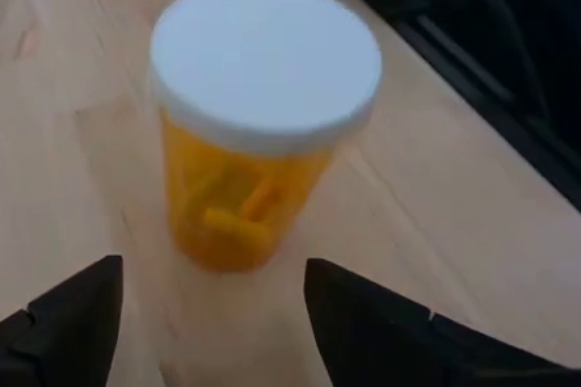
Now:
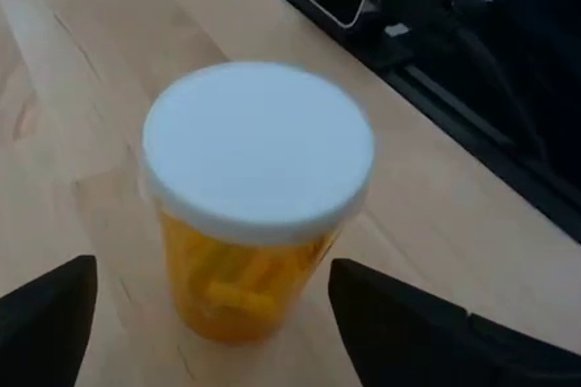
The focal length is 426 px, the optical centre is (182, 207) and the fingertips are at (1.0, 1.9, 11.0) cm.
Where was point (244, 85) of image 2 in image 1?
[254, 1]
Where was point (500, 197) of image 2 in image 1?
[498, 153]
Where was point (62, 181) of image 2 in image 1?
[63, 110]
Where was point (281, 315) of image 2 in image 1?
[274, 242]
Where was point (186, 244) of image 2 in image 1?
[186, 163]
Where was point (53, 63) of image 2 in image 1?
out of view
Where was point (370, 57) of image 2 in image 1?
[382, 2]
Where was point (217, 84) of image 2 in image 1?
out of view
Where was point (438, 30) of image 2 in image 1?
out of view
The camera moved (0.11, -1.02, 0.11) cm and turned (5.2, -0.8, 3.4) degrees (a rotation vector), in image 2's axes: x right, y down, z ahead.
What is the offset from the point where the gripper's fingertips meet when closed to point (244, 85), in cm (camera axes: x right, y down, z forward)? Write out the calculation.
Same point in image 1: (254, 1)
Lens distortion: small
Without the rotation = (254, 1) rotated by (-5.2, 0.8, -3.4) degrees = (246, 43)
Shift in y = 43 − 85 = -42 px
Pixels from centre = 43 − 207 = -164 px
Depth = (focal length × move down − pixels from centre × move ahead) ÷ shift = (426 × (-1.02) − (-164) × 0.11) ÷ (-42) = (-434.52 − (-18.04)) ÷ (-42) = -416.48 ÷ (-42) = 9.9 cm
Right of the camera = (x − centre x) × depth ÷ focal length = (244 − 182) × 9.9 ÷ 426 = 1.4 cm
Down from the camera = (y − centre y) × depth ÷ focal length = (85 − 207) × 9.9 ÷ 426 = -2.8 cm
From the fingertips = (right, down, depth) − fingertips = (1.4, -2.8, 9.9) − (1.0, 1.9, 11.0) = (0.4, -4.7, -1.1) cm
Would closing now pinch that exact spot? no
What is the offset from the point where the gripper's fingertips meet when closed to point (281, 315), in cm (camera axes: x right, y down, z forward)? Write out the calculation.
Same point in image 1: (274, 242)
Lens distortion: small
Without the rotation = (274, 242) rotated by (-5.2, 0.8, -3.4) degrees = (284, 276)
Shift in y = 276 − 315 = -39 px
Pixels from centre = 276 − 207 = 69 px
Depth = (focal length × move down − pixels from centre × move ahead) ÷ shift = (426 × (-1.02) − 69 × 0.11) ÷ (-39) = (-434.52 − 7.59) ÷ (-39) = -442.11 ÷ (-39) = 11.3 cm
Right of the camera = (x − centre x) × depth ÷ focal length = (281 − 182) × 11.3 ÷ 426 = 2.6 cm
Down from the camera = (y − centre y) × depth ÷ focal length = (315 − 207) × 11.3 ÷ 426 = 2.9 cm
From the fingertips = (right, down, depth) − fingertips = (2.6, 2.9, 11.3) − (1.0, 1.9, 11.0) = (1.6, 1.0, 0.3) cm
Would closing now pinch that exact spot? maybe
